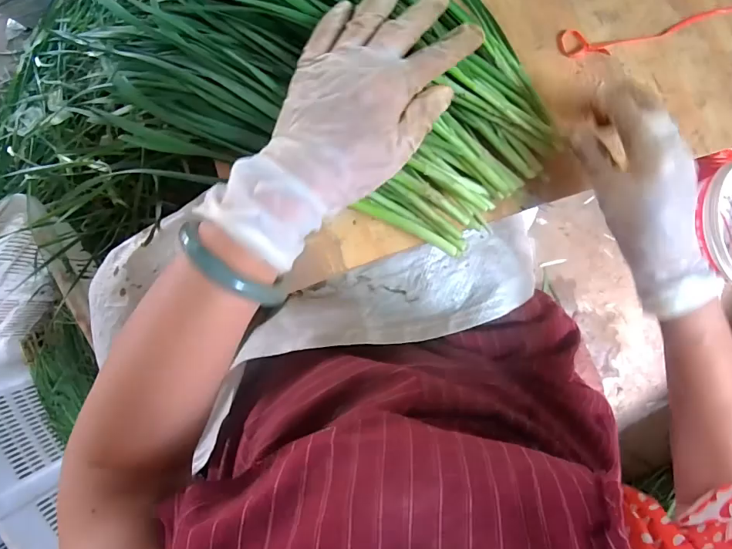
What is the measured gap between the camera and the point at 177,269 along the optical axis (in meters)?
0.226

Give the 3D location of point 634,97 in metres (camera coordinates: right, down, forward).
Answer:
(0.156, -0.108, 0.234)

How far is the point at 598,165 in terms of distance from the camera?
0.249 metres

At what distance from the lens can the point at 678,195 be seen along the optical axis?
222 millimetres

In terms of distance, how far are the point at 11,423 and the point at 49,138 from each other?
1.737 ft

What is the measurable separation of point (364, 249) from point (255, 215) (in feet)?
0.409

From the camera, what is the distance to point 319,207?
0.241 m

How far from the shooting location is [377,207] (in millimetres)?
319

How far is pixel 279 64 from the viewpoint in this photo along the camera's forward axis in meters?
0.305

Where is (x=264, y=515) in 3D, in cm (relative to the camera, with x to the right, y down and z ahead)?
(-4.3, 9.9, 17.4)

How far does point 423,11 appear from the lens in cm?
24.9

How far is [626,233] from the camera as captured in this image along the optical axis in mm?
245

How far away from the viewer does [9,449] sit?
638mm

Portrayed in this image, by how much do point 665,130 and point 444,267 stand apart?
0.661 ft

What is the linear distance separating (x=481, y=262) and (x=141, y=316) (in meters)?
0.253

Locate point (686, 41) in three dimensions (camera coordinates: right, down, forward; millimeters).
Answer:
(278, -215, 312)
